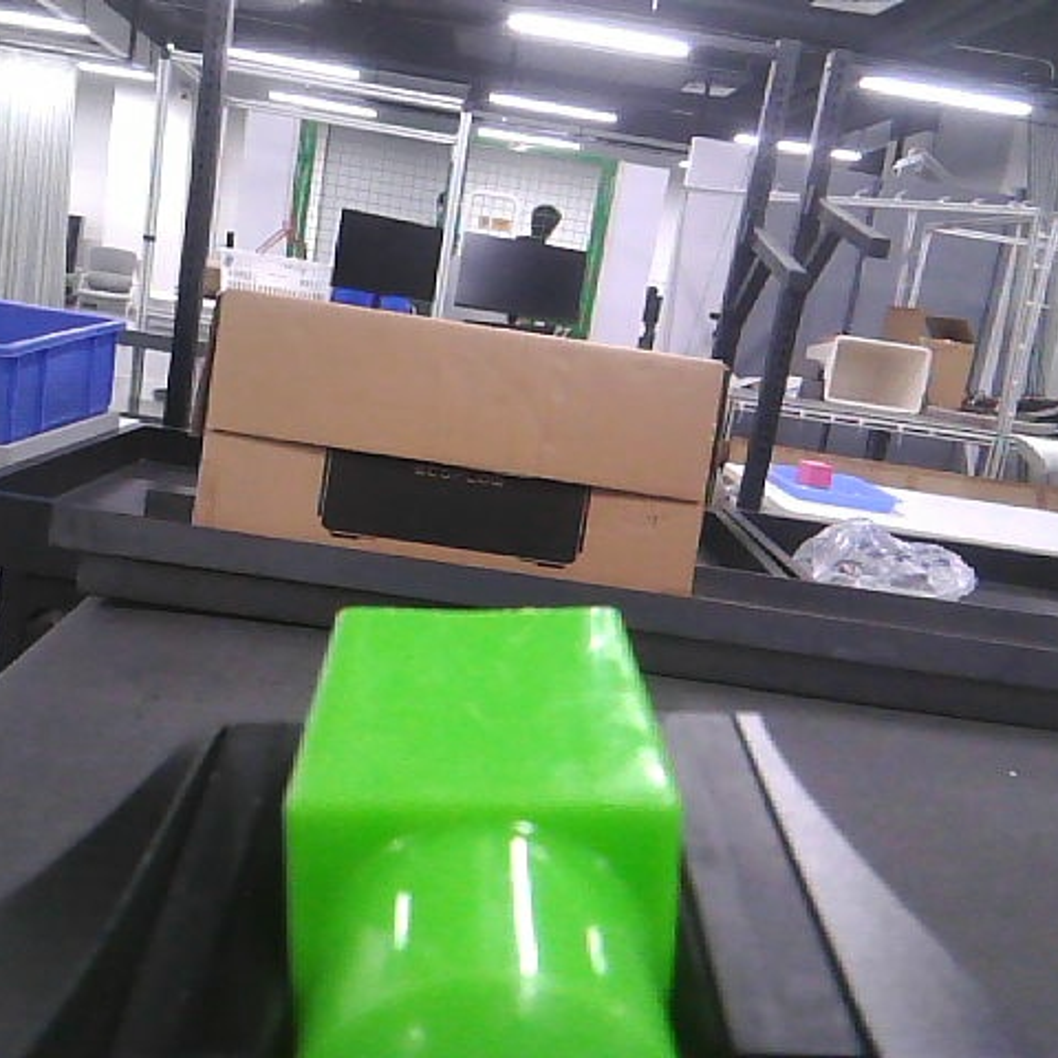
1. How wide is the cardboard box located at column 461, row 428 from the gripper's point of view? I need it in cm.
21.1 cm.
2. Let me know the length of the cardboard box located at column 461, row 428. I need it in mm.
455 mm.
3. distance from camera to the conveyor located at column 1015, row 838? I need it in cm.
77.4 cm.
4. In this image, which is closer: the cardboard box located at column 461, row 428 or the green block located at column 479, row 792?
The green block.
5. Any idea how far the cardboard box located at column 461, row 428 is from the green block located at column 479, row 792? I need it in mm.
893 mm.
